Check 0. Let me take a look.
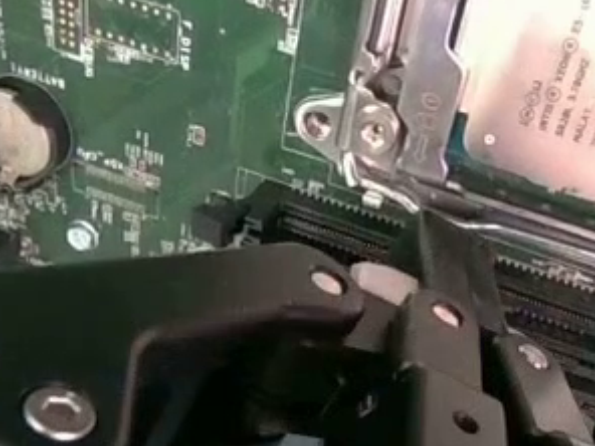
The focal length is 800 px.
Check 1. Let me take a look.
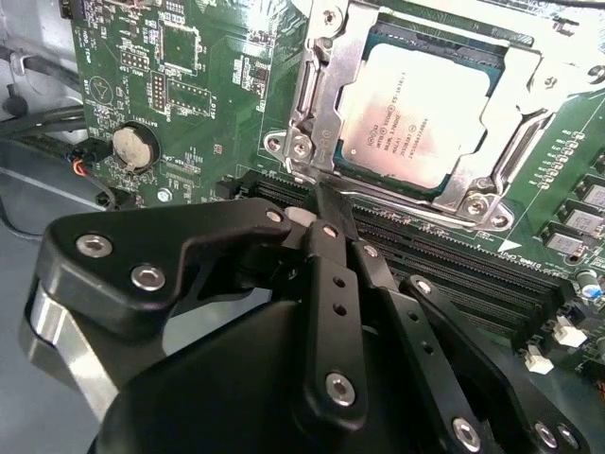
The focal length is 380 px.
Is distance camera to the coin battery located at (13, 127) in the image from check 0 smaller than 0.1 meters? Nope
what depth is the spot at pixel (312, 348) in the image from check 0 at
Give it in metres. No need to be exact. 0.11 meters
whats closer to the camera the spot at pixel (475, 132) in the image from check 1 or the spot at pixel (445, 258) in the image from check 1 The spot at pixel (475, 132) in the image from check 1
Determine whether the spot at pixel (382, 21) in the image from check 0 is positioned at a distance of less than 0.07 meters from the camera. Nope
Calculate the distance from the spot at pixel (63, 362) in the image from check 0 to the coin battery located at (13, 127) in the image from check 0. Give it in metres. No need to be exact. 0.11 meters
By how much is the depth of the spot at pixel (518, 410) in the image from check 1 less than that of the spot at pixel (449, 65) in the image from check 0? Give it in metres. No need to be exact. 0.05 meters
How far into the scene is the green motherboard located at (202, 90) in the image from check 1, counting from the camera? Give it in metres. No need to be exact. 0.15 meters
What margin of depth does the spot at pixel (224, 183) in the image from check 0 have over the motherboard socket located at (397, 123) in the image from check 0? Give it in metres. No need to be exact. 0.03 meters
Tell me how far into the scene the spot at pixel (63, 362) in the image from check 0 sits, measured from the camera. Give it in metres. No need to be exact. 0.08 meters
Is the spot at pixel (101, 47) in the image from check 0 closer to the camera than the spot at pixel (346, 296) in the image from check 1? Nope
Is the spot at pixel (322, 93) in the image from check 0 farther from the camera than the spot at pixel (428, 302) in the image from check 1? Yep
